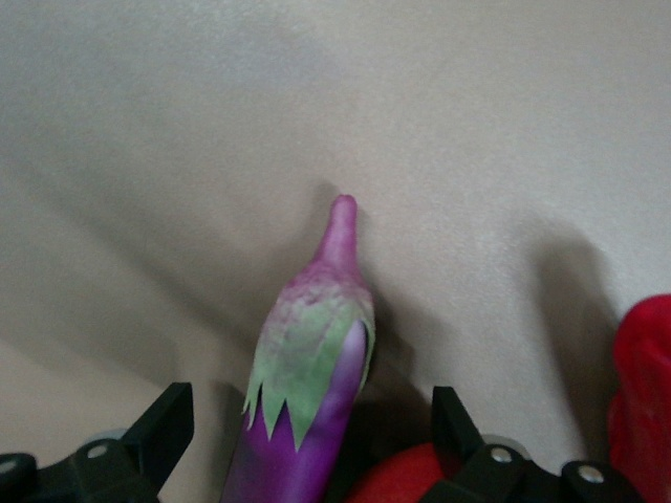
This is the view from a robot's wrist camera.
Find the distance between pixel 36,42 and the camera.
approximately 13.0 centimetres
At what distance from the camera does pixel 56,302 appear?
approximately 15.0 centimetres
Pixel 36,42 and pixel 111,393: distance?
approximately 12.7 centimetres
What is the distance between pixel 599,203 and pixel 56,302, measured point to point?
approximately 19.9 centimetres
